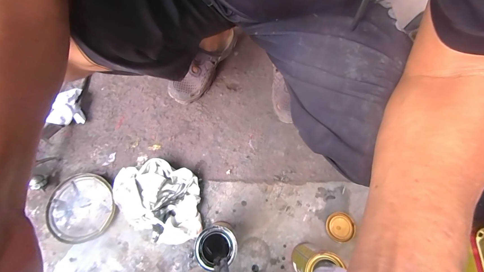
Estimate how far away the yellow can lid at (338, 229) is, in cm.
52.3
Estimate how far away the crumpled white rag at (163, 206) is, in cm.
52.0
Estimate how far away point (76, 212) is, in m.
0.525
